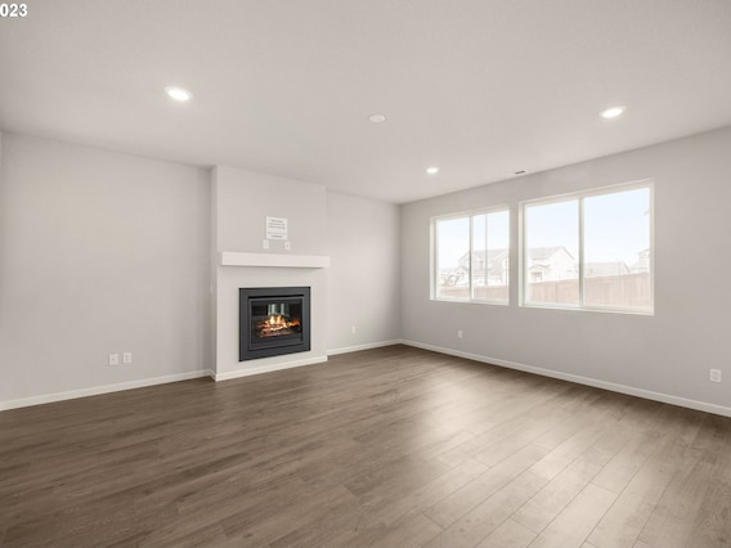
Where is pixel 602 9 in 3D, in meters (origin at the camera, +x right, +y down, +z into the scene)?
(1.24, -1.38, 1.77)

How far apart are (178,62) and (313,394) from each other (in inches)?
124

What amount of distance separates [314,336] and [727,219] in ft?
15.9

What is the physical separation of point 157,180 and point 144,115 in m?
1.38

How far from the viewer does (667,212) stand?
137 inches

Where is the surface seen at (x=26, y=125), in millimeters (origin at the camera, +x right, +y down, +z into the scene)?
(-3128, -1374, 3393)

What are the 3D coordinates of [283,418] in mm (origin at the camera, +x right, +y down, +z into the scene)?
(-733, 1310, 3210)

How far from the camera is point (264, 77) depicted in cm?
251

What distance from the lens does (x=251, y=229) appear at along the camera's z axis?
473 cm

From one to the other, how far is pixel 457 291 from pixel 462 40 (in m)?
4.25

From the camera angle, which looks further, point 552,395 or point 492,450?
point 552,395

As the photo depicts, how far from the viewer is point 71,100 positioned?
9.54ft

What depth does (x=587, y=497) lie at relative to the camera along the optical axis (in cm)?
200

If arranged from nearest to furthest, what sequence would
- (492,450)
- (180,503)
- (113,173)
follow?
(180,503), (492,450), (113,173)

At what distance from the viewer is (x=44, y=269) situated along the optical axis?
3.72 metres

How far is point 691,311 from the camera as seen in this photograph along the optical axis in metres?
3.30

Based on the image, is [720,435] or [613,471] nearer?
[613,471]

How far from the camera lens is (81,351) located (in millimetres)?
3888

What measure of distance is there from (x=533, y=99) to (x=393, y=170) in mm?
2138

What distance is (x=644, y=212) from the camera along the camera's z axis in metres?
3.72

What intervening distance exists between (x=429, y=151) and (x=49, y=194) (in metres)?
4.00

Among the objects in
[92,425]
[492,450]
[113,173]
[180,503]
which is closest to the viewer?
[180,503]

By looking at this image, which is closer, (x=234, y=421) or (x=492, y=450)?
(x=492, y=450)
